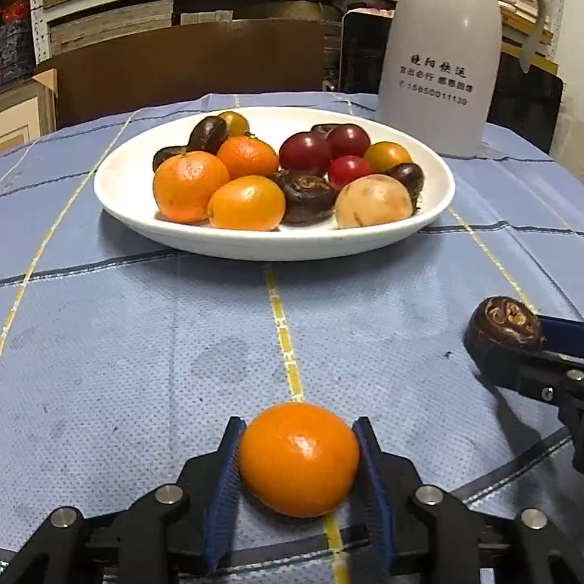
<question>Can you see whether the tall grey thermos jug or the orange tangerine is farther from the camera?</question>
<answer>tall grey thermos jug</answer>
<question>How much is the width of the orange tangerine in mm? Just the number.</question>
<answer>36</answer>
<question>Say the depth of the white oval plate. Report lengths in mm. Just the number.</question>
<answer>221</answer>
